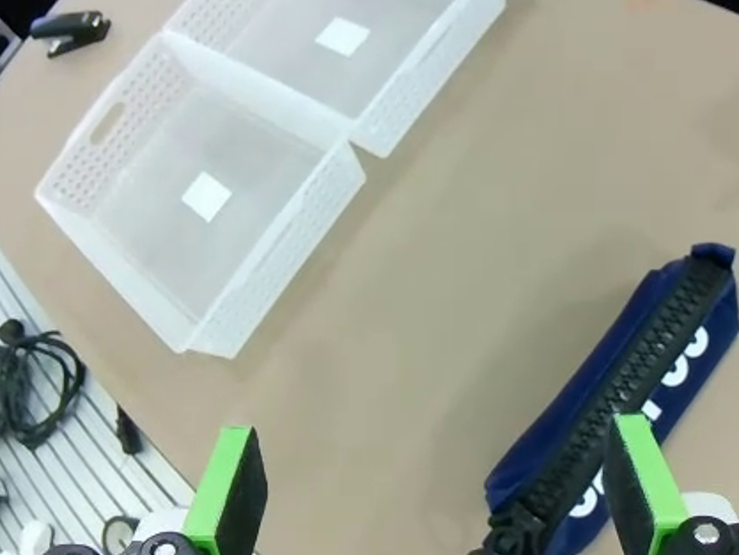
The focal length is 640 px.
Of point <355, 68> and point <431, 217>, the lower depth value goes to point <431, 217>.
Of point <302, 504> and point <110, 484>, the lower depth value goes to point <302, 504>.
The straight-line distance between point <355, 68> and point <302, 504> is 393 mm.
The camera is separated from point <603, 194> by 465 mm.
